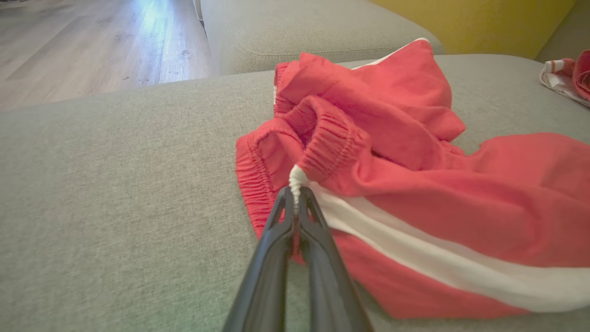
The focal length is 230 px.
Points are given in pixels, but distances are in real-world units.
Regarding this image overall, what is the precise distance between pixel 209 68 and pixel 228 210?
1.20 metres

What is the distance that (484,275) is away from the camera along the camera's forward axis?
0.10m

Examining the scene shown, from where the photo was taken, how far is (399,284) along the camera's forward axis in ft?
0.33

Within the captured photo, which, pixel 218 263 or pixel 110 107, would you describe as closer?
pixel 218 263

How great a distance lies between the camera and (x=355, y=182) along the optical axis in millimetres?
105

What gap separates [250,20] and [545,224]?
0.61m

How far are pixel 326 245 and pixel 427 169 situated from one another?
9.2 centimetres

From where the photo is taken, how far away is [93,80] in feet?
3.25

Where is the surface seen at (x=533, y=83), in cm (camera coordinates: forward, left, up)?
(30.5, -34.5, 13.3)

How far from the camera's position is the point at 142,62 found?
3.747 feet

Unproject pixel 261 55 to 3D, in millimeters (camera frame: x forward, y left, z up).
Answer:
(442, 65, 238)

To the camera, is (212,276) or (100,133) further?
(100,133)

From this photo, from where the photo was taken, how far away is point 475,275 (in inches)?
3.81

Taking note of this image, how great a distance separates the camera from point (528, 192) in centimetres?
10.0

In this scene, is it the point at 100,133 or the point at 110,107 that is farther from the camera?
the point at 110,107

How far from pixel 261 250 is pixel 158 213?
0.09 metres

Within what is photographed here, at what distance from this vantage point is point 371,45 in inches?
19.49

